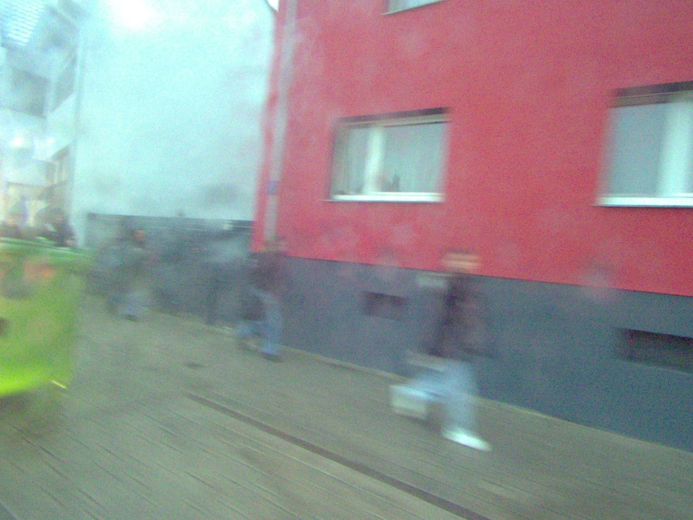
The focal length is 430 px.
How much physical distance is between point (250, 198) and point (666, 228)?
1148 centimetres

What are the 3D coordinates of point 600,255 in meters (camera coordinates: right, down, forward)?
(2.70, -0.05, 4.63)

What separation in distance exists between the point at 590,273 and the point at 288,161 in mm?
4504

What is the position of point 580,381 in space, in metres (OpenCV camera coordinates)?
(2.52, 1.27, 4.64)

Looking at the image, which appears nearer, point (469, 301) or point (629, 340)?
point (469, 301)

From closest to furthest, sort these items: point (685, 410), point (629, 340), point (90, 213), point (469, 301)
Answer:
1. point (469, 301)
2. point (685, 410)
3. point (629, 340)
4. point (90, 213)

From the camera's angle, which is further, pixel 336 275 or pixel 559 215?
pixel 336 275

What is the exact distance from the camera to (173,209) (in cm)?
1192

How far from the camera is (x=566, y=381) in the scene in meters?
4.66

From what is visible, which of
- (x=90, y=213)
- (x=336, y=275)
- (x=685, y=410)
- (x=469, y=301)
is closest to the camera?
(x=469, y=301)

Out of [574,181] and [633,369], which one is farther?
[574,181]

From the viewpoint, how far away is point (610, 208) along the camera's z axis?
183 inches

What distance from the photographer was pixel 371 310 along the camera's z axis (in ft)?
20.2

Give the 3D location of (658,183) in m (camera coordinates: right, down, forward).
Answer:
(3.42, -0.80, 4.81)

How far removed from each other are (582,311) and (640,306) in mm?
519

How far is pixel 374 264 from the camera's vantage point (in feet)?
19.6

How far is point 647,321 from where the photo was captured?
4.37m

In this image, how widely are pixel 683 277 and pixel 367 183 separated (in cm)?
411

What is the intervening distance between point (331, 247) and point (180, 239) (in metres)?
3.66

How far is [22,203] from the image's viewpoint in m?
13.2

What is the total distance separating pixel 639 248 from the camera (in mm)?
4465

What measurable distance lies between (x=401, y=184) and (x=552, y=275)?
248 cm

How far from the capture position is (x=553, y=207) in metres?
4.88
